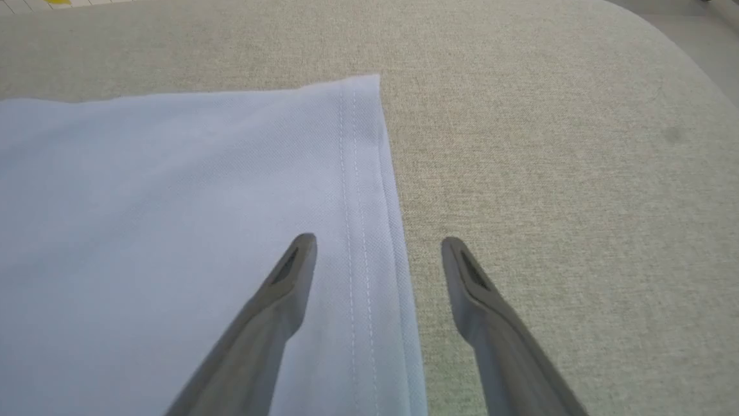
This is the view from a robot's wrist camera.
The depth at the spot at (690, 248) is 144 mm.
The distance from the spot at (187, 123) to the spot at (614, 18) is 333 mm.
The distance between the camera and the spot at (268, 343) comes out to 69 mm.
The spot at (651, 158) sits 173 mm from the camera.
Along the camera's viewing axis, the spot at (535, 359) is 64 mm out.
